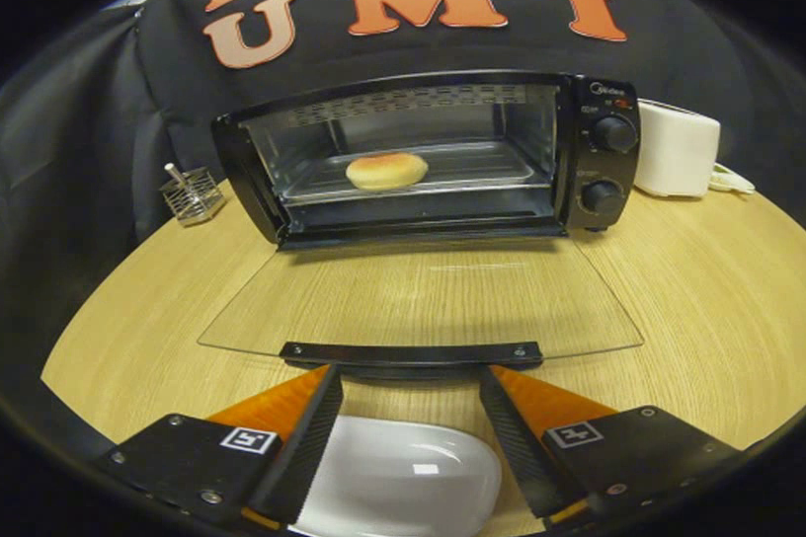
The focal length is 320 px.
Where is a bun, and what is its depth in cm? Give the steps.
Pixel: (386, 170)
Endpoints: (346, 175), (428, 168)
Size in pixels = √((428 - 346)² + (175 - 168)²) = 82 px
Actual size ≈ 7.3 cm
Depth = focal length × actual size / size in pixels = 320 × 7.3 / 82 = 28.5 cm
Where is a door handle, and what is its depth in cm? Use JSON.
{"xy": [411, 351], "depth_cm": 19.4}
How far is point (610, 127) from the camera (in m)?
0.191
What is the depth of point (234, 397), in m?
0.212
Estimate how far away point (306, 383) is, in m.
0.131
